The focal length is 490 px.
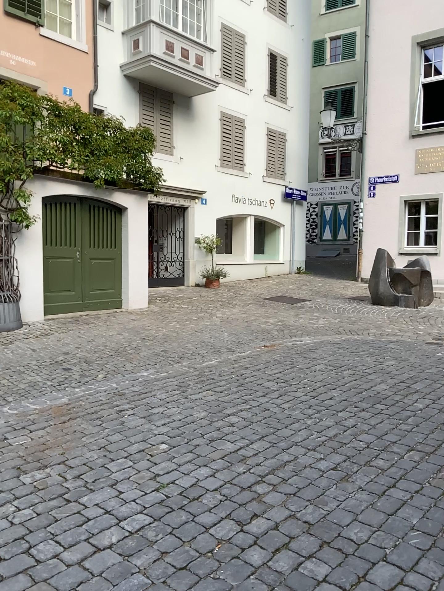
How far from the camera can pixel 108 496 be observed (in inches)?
107

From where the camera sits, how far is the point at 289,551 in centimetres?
225

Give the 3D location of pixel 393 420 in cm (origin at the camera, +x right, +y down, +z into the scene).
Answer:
(135, 100, 389)

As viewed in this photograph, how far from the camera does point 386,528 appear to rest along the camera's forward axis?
2.43m

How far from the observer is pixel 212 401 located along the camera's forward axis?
4.34 metres

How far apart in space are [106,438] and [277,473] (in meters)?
1.27

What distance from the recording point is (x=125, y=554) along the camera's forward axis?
87.8 inches

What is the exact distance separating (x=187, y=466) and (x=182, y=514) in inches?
21.8

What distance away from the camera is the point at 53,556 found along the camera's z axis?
2221mm

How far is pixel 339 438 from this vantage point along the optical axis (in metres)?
3.54

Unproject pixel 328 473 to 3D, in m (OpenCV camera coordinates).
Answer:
(0.64, 1.10, 3.01)

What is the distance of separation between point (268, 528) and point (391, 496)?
78 cm

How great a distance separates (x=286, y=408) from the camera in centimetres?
417

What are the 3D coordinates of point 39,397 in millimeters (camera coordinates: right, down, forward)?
(-1656, 934, 4438)

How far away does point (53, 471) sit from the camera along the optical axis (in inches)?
119
